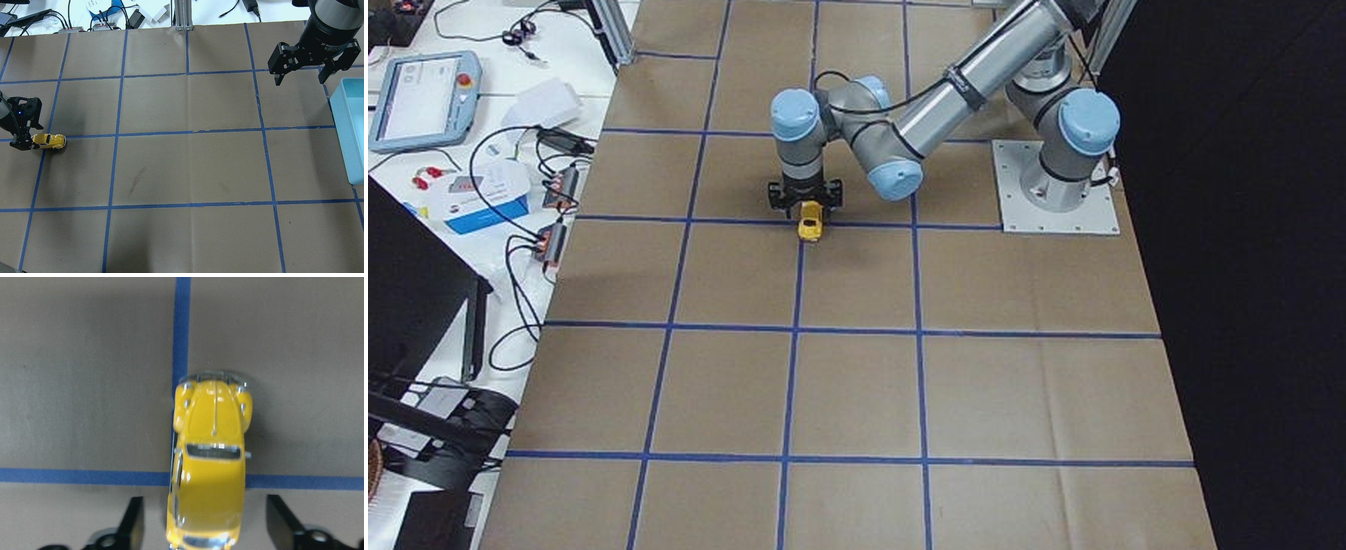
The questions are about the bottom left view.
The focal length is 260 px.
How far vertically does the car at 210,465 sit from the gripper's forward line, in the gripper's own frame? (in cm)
up: 3.2 centimeters

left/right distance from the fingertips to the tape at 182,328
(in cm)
left: 1.3 centimeters

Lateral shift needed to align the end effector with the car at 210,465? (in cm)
right: 0.2 centimeters

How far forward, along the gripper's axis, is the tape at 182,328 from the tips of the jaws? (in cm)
2.7 centimeters

